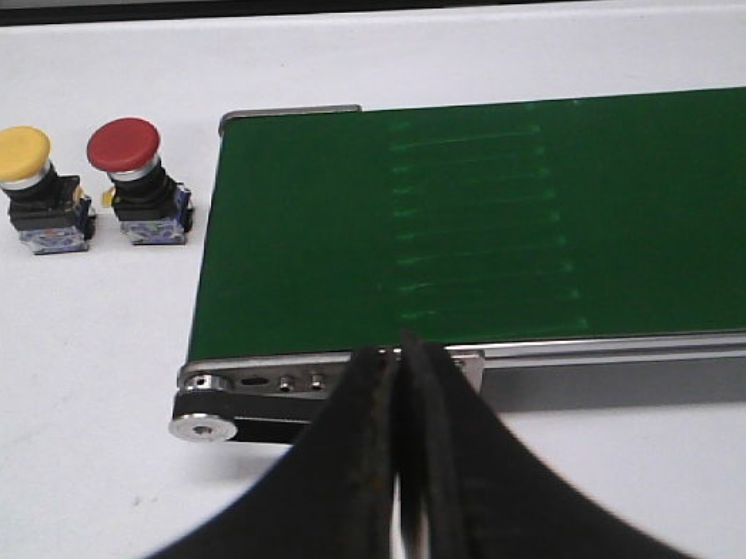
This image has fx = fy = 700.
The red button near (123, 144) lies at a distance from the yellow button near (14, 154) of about 2in.
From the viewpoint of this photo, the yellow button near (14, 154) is 15in away.
